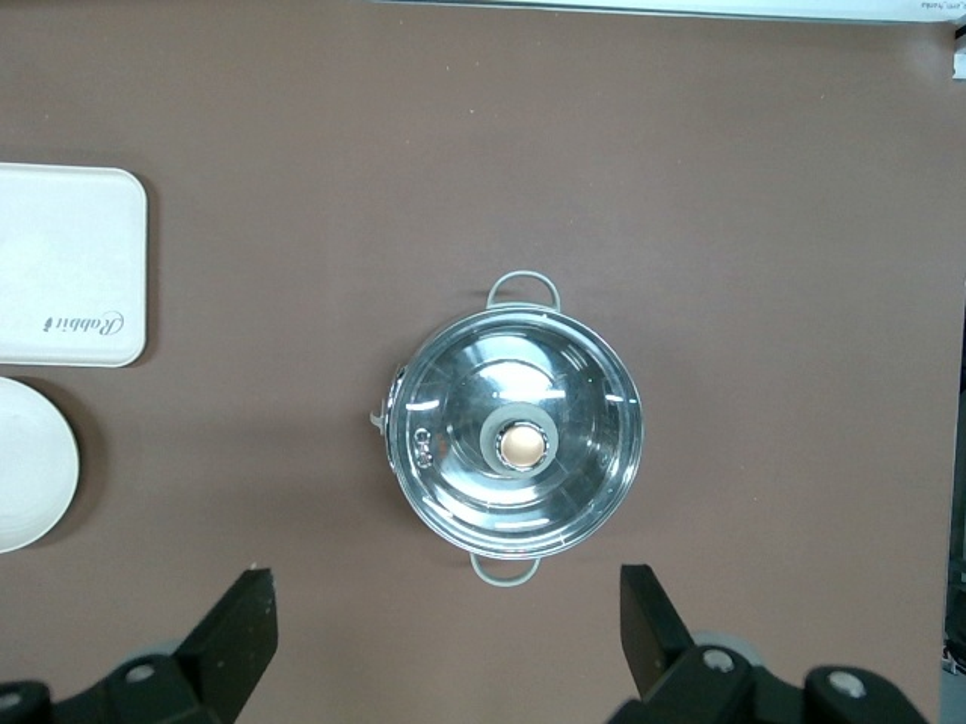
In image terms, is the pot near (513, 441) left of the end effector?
No

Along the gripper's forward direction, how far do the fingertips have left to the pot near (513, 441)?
Roughly 33.6cm

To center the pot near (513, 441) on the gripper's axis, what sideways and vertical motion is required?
3.7cm right / 4.6cm down

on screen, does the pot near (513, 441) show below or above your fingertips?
Above

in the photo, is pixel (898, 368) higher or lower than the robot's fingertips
Higher

